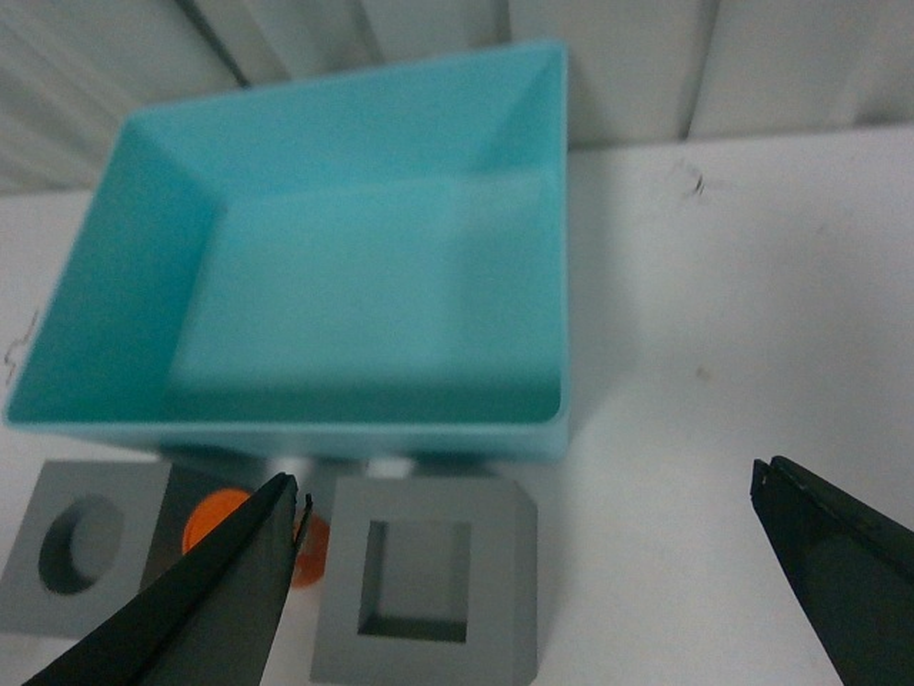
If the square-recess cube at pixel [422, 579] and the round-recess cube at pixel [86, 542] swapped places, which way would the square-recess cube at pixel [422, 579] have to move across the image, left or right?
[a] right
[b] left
b
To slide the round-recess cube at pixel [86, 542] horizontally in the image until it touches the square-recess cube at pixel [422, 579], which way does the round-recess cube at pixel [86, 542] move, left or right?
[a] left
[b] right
b
